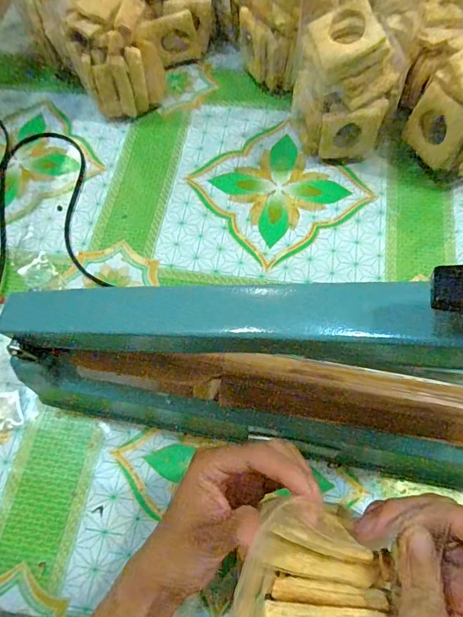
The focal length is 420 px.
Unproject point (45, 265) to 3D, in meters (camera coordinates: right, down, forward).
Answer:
(-0.185, -0.042, 0.425)

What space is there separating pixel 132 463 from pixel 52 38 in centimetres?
48.3

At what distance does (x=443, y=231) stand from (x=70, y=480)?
41.6 cm

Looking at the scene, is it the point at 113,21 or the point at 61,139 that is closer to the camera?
the point at 113,21

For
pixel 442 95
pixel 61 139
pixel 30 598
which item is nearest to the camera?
pixel 30 598

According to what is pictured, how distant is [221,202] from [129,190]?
0.102m

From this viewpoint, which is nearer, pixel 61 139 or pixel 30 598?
pixel 30 598

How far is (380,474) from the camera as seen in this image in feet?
1.100

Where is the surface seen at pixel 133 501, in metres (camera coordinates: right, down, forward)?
(-0.078, 0.154, 0.333)

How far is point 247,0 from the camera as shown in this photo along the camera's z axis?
474 millimetres

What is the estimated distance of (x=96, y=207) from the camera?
0.455 metres

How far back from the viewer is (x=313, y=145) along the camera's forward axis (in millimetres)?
456

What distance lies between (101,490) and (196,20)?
51.4cm

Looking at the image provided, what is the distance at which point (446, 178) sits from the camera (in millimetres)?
446

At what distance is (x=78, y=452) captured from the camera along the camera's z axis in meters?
0.348

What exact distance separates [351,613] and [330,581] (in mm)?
18

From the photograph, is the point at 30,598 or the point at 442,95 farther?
the point at 442,95

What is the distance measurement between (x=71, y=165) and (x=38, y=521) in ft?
1.187

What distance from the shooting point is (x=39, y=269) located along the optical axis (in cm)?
42.1

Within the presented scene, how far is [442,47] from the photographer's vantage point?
1.315 feet

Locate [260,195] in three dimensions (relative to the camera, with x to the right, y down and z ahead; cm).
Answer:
(3.1, -12.0, 45.5)

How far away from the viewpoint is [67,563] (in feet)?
1.029

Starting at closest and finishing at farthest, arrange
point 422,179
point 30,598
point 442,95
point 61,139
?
point 30,598, point 442,95, point 422,179, point 61,139
